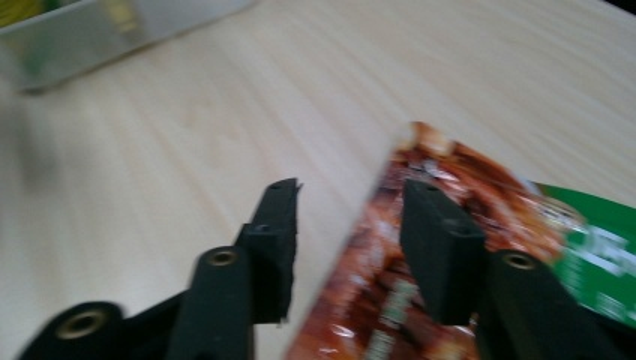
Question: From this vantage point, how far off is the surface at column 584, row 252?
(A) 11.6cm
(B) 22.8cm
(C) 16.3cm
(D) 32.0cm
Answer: C

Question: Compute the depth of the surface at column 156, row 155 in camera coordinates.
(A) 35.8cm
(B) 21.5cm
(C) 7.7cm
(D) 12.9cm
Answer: B

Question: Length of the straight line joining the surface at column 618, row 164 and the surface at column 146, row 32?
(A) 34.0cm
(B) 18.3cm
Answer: A

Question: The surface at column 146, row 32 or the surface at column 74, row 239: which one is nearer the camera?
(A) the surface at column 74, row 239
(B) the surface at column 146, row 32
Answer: A

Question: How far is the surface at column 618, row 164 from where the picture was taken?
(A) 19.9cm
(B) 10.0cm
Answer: A

